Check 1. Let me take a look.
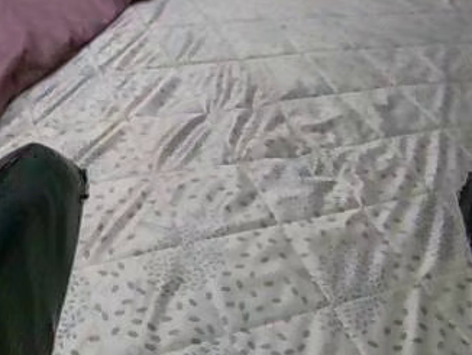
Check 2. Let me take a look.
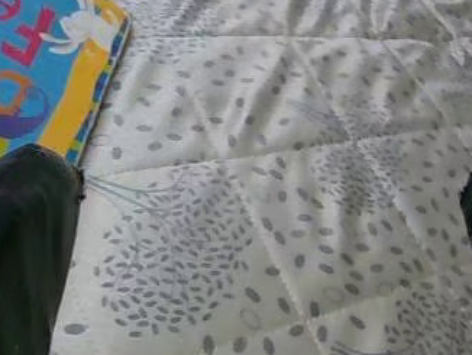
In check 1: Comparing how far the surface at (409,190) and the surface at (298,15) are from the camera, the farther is the surface at (298,15).
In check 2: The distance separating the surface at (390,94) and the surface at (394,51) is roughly 5.8 cm.
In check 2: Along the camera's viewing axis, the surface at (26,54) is 31.1 cm out.
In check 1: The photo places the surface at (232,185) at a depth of 61.7 cm.
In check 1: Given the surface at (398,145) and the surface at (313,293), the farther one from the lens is the surface at (398,145).
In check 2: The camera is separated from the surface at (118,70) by 34.4 cm.
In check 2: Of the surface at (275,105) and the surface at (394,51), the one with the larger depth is the surface at (394,51).
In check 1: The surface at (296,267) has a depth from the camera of 55.2 cm.
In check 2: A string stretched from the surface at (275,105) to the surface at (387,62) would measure 12.8 cm.
